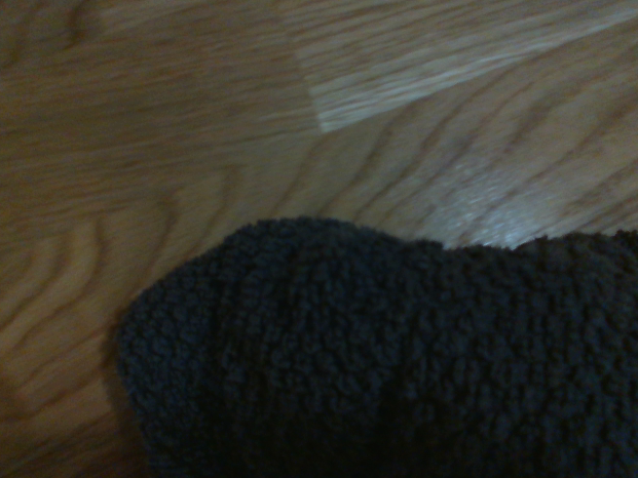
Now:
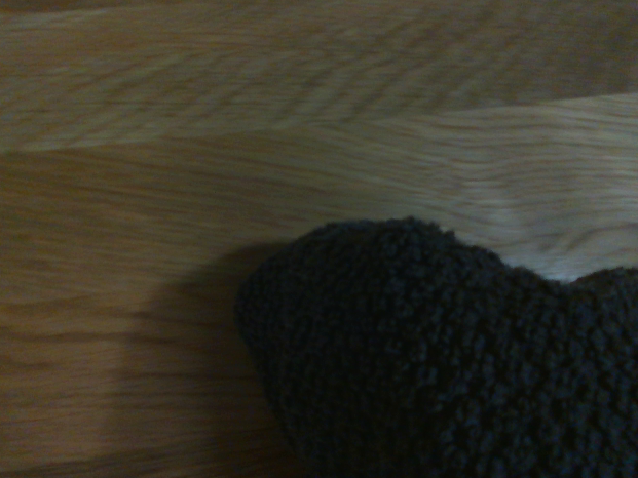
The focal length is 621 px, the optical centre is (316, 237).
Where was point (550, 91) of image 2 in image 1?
out of view
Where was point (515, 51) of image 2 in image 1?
out of view
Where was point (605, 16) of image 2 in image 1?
out of view
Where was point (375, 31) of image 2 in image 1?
out of view
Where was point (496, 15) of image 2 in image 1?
out of view
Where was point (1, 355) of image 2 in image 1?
out of view
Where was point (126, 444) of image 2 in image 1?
out of view
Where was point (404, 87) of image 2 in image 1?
out of view
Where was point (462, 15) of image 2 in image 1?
out of view
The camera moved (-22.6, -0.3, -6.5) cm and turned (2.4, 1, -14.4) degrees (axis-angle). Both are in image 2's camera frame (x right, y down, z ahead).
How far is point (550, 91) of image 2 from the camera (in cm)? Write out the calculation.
In image 1: out of view, so can't triangulate
Depth by eye ≈ 22.7 cm
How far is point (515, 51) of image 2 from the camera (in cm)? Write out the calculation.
In image 1: out of view, so can't triangulate
Depth by eye ≈ 22.8 cm
